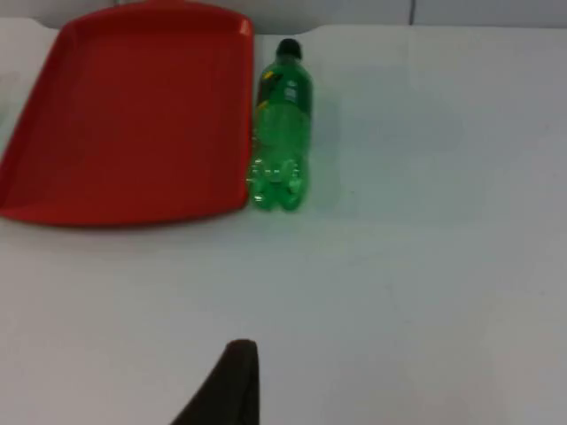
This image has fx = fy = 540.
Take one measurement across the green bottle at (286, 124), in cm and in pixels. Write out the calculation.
True size ≈ 5.5 cm
Endpoints: (254, 123), (310, 125)
Apparent size = √((310 − 254)² + (125 − 123)²) = 56 px
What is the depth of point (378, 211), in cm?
51.1
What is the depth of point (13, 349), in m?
0.434
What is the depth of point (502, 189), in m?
0.523
